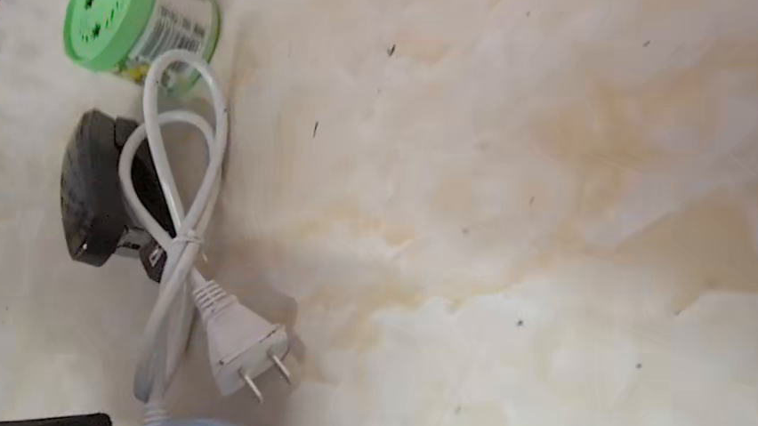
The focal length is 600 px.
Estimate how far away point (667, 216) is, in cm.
17.6
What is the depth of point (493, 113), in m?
0.219
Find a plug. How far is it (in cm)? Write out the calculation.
Pixel: (246, 342)
Opposite edges: (208, 346), (282, 326)
Span in the image = √((282 − 208)² + (346 − 326)²) = 77 px
Physical span ≈ 3.3 cm
Depth = focal length × physical span / span in the image = 600 × 3.3 / 77 = 25.7 cm
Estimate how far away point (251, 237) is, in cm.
27.7
